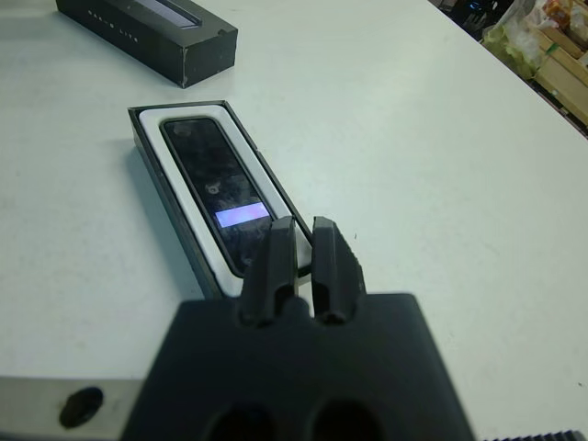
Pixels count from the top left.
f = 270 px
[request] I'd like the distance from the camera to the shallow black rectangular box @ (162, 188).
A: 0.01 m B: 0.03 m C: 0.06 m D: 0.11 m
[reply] D
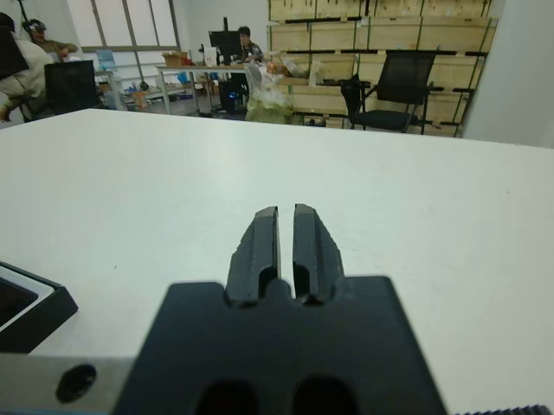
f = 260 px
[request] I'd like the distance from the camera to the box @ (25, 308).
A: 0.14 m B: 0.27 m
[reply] A
